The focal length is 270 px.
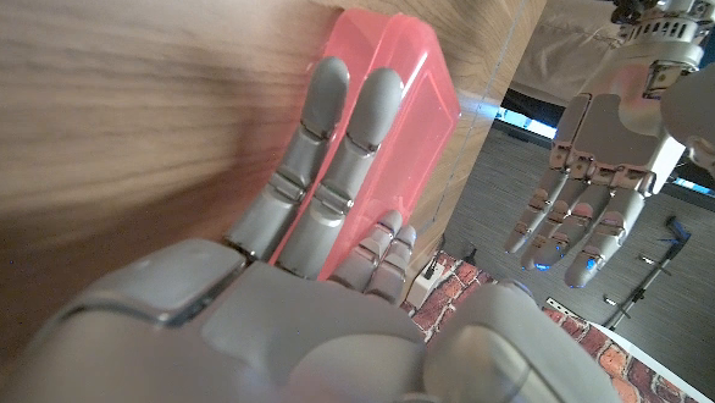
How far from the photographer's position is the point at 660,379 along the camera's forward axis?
27.89 inches

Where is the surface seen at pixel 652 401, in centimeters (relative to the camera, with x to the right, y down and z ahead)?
(75.2, 47.1, 65.3)

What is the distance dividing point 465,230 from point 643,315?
40.49 inches

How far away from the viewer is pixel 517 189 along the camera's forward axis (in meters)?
1.81

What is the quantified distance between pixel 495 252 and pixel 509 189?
0.41 metres

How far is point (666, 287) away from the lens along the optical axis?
1.38 m

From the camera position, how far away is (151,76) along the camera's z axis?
79 mm

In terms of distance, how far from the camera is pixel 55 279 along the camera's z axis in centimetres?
8.0

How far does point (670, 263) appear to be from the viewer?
1.38m

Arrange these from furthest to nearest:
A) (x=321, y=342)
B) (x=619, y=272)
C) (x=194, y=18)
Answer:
(x=619, y=272), (x=194, y=18), (x=321, y=342)

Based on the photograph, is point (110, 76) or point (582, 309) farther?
point (582, 309)

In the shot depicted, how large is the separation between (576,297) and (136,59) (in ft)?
7.11

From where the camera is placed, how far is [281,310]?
63 millimetres

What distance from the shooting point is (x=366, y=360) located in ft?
0.19

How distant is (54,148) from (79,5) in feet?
0.10

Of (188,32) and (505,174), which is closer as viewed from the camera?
(188,32)

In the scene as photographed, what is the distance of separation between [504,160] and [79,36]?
6.891ft

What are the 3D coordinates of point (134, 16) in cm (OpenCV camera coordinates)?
(-5.6, -4.3, 7.2)

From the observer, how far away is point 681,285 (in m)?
1.35

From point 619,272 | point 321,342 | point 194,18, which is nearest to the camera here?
point 321,342

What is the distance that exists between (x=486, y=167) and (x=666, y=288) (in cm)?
111.1

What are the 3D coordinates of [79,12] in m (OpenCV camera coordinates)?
(-0.062, -0.039, 0.064)

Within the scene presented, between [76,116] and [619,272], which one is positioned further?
[619,272]
